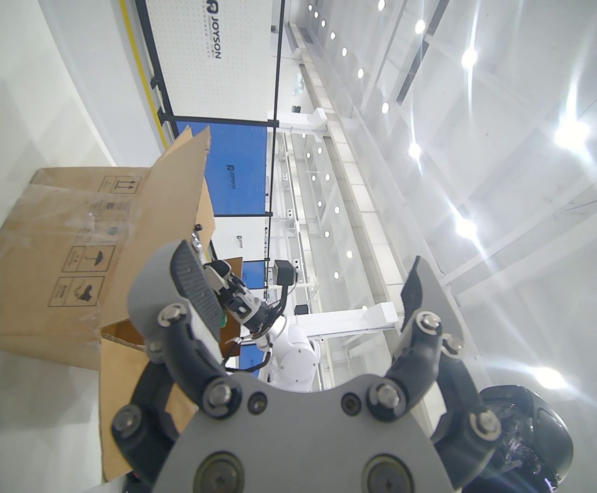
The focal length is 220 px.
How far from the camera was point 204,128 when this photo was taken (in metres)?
2.273

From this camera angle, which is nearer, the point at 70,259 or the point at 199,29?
the point at 70,259

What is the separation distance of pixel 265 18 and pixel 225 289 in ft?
7.350

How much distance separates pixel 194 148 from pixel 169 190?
0.220 feet

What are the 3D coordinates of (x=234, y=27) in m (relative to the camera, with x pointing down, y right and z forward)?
(-1.724, -0.557, 1.652)

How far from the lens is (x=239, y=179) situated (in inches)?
112.80

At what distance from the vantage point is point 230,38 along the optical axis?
171.2 centimetres

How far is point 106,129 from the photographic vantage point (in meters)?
1.325

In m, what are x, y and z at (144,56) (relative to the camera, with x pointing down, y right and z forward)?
(-1.585, -1.336, 1.726)

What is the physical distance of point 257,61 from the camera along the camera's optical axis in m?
1.871

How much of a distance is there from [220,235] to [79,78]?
110.55 inches

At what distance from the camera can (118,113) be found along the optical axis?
4.747 feet

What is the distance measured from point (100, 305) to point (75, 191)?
0.574 feet

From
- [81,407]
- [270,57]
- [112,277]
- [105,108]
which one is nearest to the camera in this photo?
[112,277]

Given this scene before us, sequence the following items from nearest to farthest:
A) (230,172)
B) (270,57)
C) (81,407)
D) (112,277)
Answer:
(112,277) → (81,407) → (270,57) → (230,172)

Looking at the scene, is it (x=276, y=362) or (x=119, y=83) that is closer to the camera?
(x=276, y=362)

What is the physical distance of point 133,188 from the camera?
295 mm

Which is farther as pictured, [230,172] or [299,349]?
[230,172]

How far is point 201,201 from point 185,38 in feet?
6.764

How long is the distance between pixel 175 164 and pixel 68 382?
1.308 ft

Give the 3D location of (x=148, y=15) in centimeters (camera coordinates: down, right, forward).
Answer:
(-173.3, -118.0, 150.2)

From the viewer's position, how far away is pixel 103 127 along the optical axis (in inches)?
51.27

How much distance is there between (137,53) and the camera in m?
1.627
